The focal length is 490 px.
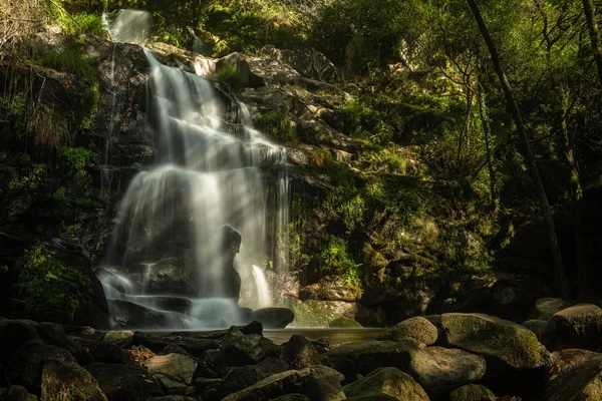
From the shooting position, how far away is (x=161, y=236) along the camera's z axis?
1246cm

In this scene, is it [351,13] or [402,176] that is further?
[351,13]

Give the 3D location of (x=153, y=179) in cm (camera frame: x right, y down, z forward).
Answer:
(-399, -55, 1331)

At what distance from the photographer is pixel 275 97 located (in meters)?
20.2

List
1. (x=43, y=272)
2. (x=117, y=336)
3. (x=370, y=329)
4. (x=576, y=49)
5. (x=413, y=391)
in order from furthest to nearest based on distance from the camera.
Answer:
(x=576, y=49) → (x=370, y=329) → (x=43, y=272) → (x=117, y=336) → (x=413, y=391)

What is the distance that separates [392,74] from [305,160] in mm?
11184

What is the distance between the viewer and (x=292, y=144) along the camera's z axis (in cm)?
1773

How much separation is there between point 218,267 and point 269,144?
5.97 meters

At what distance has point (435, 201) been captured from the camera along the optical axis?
17.2 meters

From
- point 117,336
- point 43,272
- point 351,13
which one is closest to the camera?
point 117,336

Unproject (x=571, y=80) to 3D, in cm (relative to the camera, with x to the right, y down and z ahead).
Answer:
(830, -368, 1517)

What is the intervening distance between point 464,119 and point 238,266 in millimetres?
12738

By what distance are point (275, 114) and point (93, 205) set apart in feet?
28.2

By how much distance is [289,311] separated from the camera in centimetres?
1167

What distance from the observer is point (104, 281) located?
1075cm

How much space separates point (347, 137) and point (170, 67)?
7.39 meters

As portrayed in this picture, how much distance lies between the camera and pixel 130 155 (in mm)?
14258

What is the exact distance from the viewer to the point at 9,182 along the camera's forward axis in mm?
11180

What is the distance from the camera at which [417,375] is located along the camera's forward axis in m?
5.02

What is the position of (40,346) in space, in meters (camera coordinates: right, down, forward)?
(-2.36, 1.32, 4.48)

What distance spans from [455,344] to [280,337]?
178 inches

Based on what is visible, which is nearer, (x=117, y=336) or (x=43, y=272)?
(x=117, y=336)

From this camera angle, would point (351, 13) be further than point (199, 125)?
Yes
